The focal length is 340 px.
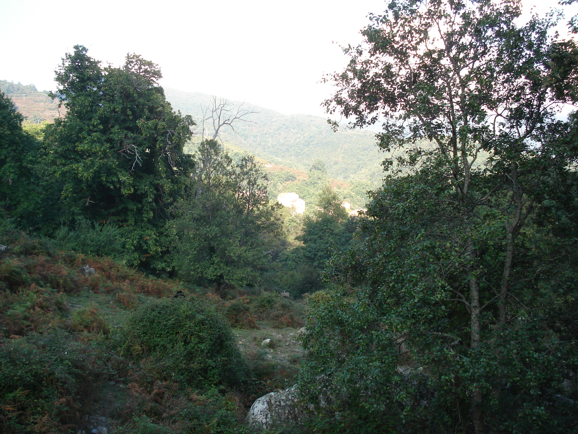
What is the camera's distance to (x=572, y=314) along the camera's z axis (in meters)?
6.12

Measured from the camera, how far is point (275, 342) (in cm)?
1260

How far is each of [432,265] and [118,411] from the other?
6.09 metres

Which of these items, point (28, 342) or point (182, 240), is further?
point (182, 240)

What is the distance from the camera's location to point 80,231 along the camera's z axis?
1800 centimetres

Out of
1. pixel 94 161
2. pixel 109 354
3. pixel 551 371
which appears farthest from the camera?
pixel 94 161

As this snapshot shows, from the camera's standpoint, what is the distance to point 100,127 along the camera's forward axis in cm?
1833

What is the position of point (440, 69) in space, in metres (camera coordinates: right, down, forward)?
(3.21, -3.14, 7.14)

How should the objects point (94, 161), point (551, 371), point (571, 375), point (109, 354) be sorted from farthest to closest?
1. point (94, 161)
2. point (109, 354)
3. point (571, 375)
4. point (551, 371)

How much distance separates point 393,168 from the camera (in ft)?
26.2

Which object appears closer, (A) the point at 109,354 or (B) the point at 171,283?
(A) the point at 109,354

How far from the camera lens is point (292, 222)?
6725 centimetres

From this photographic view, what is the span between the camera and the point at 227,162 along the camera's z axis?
19.6 meters

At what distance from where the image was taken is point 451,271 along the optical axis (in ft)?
18.7

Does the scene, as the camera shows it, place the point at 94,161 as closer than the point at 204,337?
No

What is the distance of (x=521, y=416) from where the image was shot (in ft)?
18.6

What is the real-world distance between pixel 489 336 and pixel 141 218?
19.1 m

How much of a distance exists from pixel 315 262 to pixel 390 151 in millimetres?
26212

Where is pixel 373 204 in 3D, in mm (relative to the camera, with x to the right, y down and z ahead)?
(1750, -262, 6980)

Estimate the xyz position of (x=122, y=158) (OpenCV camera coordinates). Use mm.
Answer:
(-9656, -3417, 19531)

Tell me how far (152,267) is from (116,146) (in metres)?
7.48

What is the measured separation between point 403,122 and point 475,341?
4735 mm

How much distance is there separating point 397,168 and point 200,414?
6.43 m
